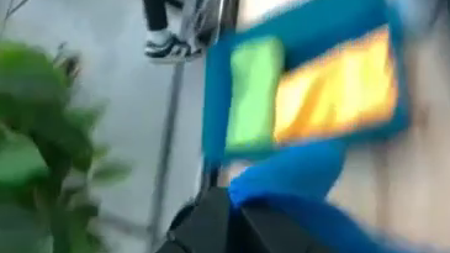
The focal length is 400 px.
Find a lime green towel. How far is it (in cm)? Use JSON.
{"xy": [258, 56], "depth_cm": 54.6}
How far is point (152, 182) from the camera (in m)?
2.100
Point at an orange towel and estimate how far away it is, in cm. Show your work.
Position in the image: (337, 94)
Edge pixels: (275, 106), (393, 71)
Size in the image = √((393 - 275)² + (106 - 71)²) = 123 px
Actual size ≈ 13.9 cm
Depth = focal length × actual size / size in the image = 400 × 13.9 / 123 = 45.2 cm
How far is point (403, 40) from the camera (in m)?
0.449
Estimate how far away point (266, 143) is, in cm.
49.0
